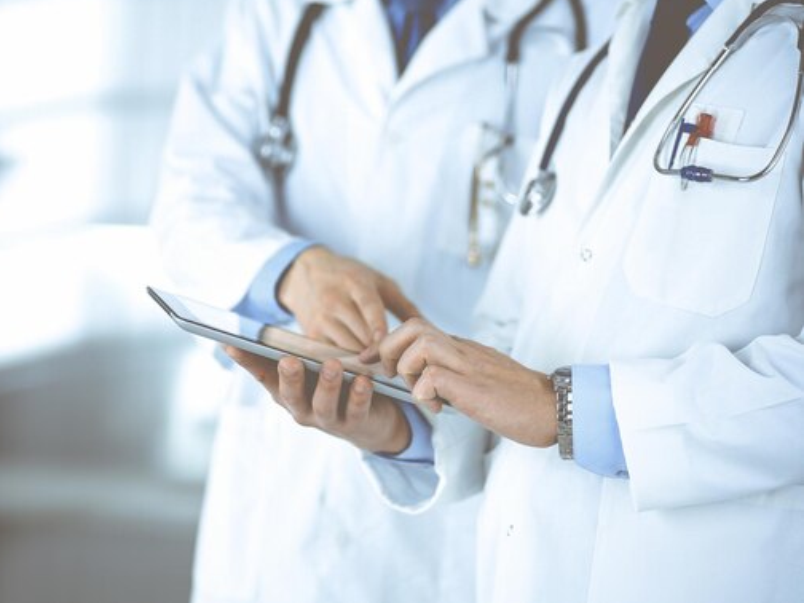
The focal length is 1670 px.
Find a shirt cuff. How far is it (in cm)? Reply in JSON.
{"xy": [595, 423], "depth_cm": 124.4}
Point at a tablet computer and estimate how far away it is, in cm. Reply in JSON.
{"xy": [270, 342], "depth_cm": 132.0}
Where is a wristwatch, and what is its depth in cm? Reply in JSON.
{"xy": [563, 410], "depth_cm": 125.4}
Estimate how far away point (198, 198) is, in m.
1.72
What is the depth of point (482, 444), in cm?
146.1
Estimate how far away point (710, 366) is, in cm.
121.3
